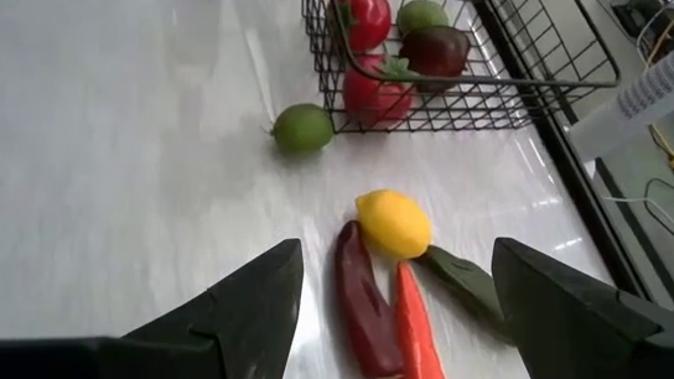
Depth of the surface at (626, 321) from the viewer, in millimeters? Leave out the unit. 59
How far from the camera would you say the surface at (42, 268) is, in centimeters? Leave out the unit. 29.1
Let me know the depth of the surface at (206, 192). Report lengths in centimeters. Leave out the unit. 34.6
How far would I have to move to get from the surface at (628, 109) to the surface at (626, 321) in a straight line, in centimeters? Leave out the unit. 169.8
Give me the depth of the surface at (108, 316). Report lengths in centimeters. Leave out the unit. 28.9
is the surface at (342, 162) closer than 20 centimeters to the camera no
